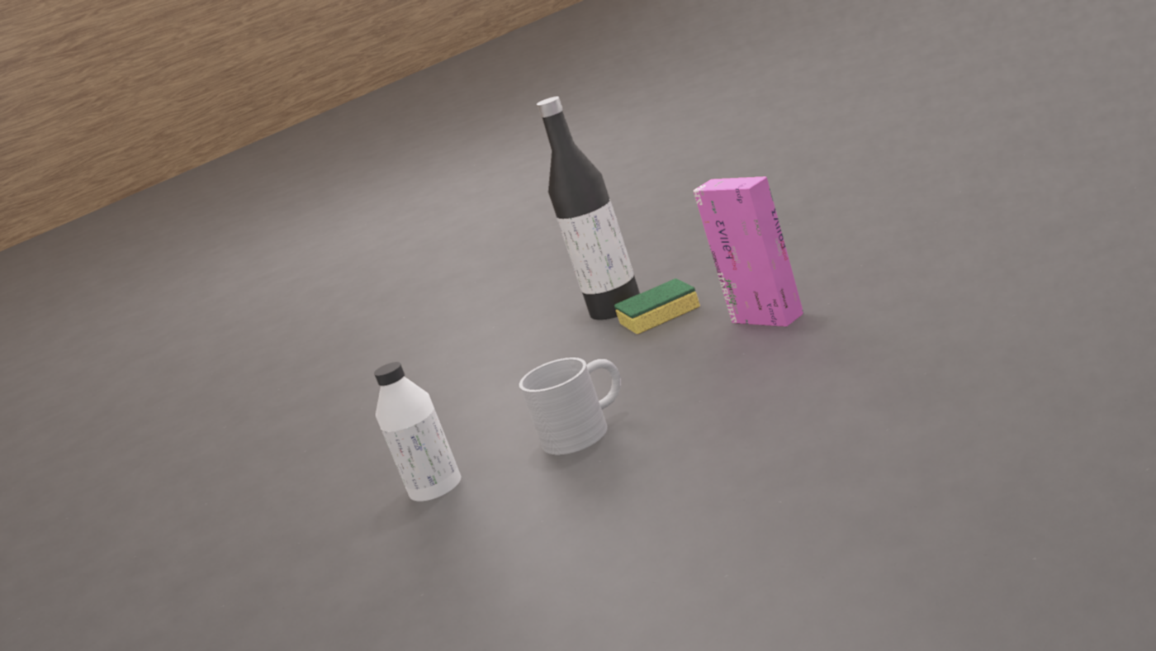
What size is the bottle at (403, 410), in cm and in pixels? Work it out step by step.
Actual size ≈ 15.5 cm
Endpoints: (385, 364), (438, 496)
Apparent size = √((438 − 385)² + (496 − 364)²) = 142 px
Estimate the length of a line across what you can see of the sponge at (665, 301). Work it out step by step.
Actual size ≈ 10.5 cm
Endpoints: (620, 322), (694, 289)
Apparent size = √((694 − 620)² + (322 − 289)²) = 81 px
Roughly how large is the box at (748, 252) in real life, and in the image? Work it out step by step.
Actual size ≈ 18.3 cm
Endpoints: (728, 179), (768, 325)
Apparent size = √((768 − 728)² + (325 − 179)²) = 151 px
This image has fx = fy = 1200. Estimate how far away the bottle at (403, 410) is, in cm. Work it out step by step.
Depth = focal length × actual size / apparent size = 1200 × 15.5 / 142 = 131.0 cm
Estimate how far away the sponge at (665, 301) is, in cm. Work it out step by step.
Depth = focal length × actual size / apparent size = 1200 × 10.5 / 81 = 155.6 cm
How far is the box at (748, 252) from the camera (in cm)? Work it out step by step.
Depth = focal length × actual size / apparent size = 1200 × 18.3 / 151 = 145.4 cm
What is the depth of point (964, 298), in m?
1.340
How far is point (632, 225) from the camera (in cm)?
201.5
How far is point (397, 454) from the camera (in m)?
1.287
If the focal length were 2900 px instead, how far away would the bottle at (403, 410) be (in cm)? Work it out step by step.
Depth = focal length × actual size / apparent size = 2900 × 15.5 / 142 = 316.5 cm
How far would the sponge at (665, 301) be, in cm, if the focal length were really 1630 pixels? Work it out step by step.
Depth = focal length × actual size / apparent size = 1630 × 10.5 / 81 = 211.3 cm
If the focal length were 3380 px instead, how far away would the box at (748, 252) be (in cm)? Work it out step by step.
Depth = focal length × actual size / apparent size = 3380 × 18.3 / 151 = 409.6 cm
